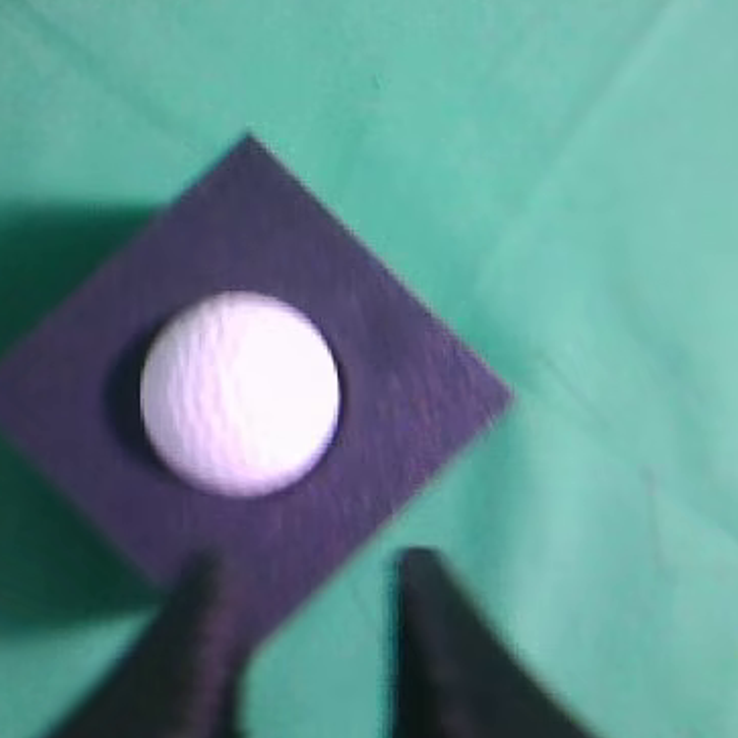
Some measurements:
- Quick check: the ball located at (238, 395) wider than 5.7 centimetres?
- no
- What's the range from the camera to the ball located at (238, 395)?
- about 19.0 centimetres
